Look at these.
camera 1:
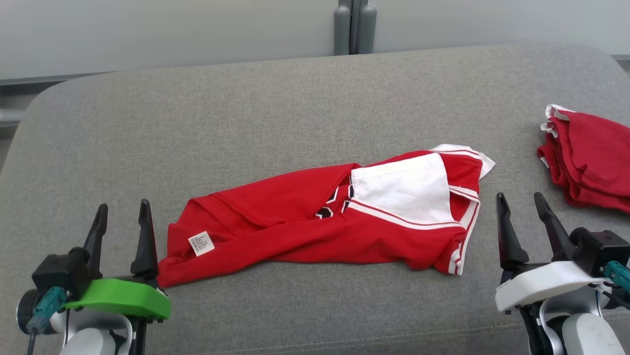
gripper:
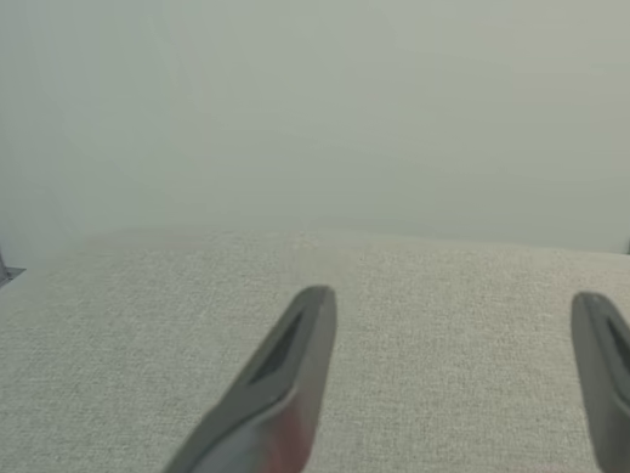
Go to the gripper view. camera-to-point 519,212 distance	81.9 cm
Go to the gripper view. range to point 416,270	43.3 cm
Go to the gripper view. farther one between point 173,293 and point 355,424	Point 173,293
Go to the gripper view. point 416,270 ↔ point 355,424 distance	16.2 cm
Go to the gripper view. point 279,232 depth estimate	49.9 cm
